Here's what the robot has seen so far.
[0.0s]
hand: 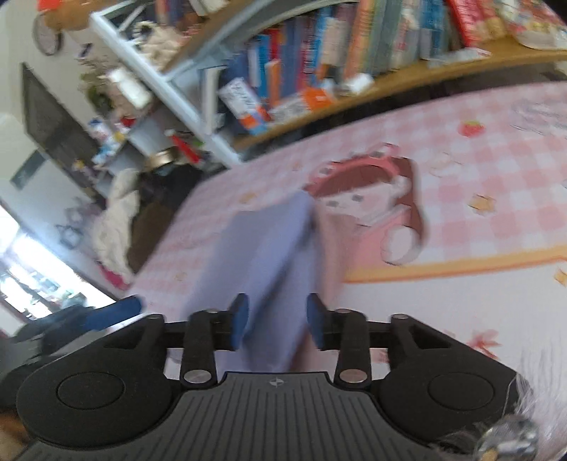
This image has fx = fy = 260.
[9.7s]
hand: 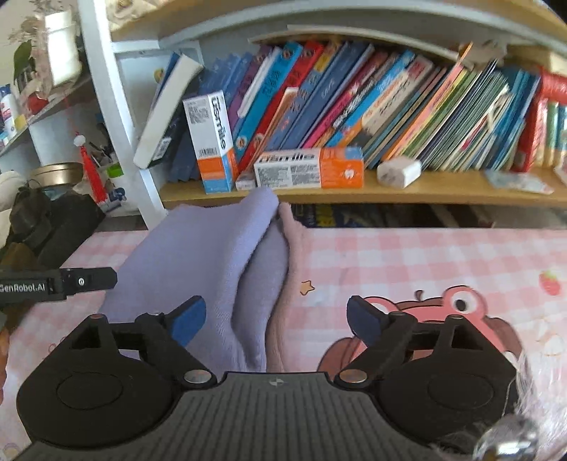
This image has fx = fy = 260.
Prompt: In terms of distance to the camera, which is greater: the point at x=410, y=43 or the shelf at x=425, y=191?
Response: the shelf at x=425, y=191

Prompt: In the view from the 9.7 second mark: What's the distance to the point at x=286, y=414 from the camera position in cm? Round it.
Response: 4 centimeters

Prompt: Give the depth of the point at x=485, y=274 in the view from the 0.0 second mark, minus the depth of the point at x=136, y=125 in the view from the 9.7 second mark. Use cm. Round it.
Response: -17 centimeters

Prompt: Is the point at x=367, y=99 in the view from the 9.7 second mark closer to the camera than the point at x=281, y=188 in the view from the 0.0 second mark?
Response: yes

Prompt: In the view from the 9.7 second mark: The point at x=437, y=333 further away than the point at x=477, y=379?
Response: yes

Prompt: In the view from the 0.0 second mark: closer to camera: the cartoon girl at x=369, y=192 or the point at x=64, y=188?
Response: the cartoon girl at x=369, y=192

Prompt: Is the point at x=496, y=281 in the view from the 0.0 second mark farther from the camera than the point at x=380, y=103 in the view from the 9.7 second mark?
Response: no

